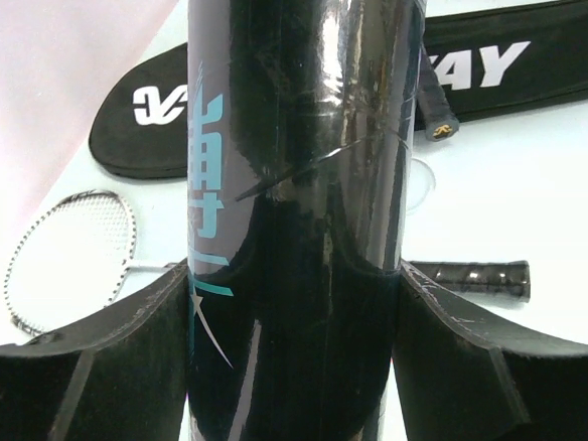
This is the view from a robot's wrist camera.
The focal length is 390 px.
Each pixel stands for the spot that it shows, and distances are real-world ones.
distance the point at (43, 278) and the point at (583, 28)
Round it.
27 in
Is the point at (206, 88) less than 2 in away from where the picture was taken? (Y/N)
N
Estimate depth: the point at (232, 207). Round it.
4 in
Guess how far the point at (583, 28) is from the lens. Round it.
14 in
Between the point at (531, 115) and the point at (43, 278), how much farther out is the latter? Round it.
7 in
